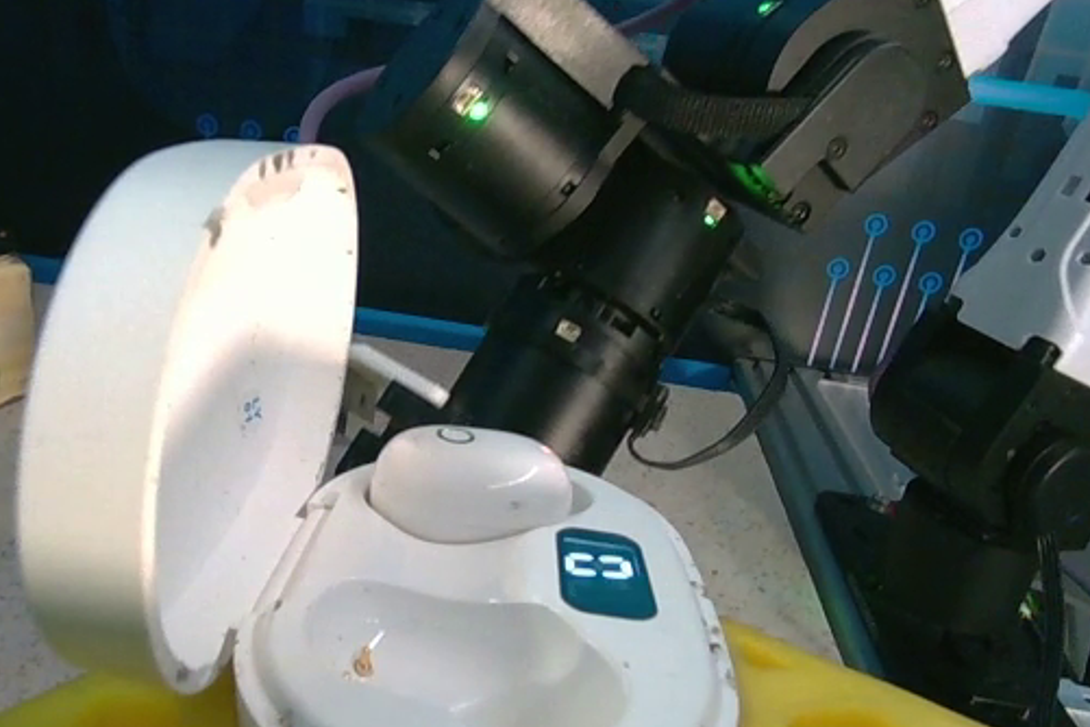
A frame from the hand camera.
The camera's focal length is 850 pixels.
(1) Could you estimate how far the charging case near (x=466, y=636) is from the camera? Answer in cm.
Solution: In camera coordinates, the charging case near (x=466, y=636) has a depth of 6.6 cm.
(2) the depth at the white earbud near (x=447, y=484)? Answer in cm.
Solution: The white earbud near (x=447, y=484) appears at a camera distance of 8.0 cm.
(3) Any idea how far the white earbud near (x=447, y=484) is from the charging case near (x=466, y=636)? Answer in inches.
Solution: Going straight from the white earbud near (x=447, y=484) to the charging case near (x=466, y=636) covers 0.7 in.
